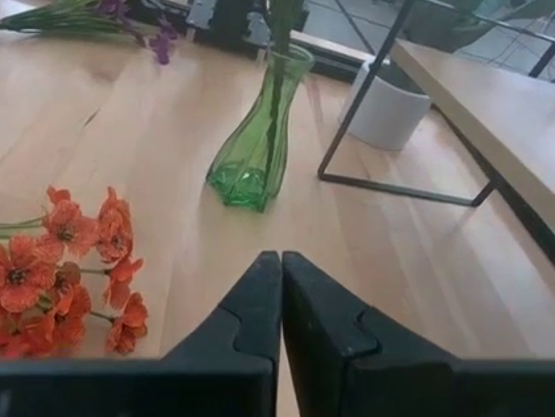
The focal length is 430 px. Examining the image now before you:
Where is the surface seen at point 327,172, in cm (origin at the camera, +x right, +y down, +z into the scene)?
(5.0, -3.7, 45.2)

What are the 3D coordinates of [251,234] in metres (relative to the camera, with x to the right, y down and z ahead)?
(-0.021, 0.021, 0.340)

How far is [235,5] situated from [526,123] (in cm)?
44.8

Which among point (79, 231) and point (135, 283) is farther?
point (135, 283)

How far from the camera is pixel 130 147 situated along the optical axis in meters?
0.372

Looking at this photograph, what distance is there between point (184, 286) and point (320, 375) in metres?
0.216

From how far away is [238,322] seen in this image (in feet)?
0.230

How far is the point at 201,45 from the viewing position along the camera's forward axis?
0.607 metres

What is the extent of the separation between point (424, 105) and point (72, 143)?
15.19 inches

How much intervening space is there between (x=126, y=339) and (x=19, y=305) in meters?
0.060

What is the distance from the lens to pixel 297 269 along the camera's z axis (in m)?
0.097

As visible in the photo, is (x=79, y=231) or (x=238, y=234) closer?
(x=79, y=231)

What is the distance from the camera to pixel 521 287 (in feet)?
1.350

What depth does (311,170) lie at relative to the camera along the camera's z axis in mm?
446

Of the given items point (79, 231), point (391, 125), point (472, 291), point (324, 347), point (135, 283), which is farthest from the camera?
point (391, 125)

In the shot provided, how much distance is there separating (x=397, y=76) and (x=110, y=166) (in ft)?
1.108

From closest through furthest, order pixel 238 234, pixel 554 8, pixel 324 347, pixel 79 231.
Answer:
pixel 324 347
pixel 79 231
pixel 238 234
pixel 554 8

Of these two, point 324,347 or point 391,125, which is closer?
point 324,347

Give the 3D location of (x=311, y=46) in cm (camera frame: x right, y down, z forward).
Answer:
(5.3, -26.0, 69.8)

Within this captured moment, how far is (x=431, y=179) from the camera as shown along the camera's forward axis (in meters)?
0.519

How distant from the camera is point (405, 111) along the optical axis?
1.671 feet

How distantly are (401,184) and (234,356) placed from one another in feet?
1.484

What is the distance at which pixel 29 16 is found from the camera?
0.452m
